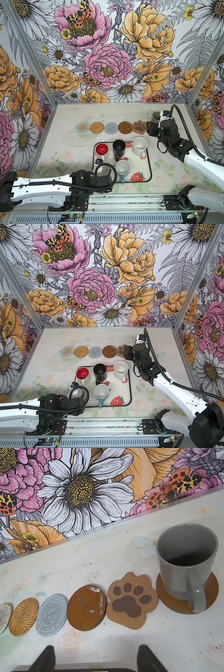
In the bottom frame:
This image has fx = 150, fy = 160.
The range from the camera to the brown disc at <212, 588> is 11.3 inches.
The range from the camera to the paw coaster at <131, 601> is 13.4 inches.
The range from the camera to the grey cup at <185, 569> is 8.2 inches.
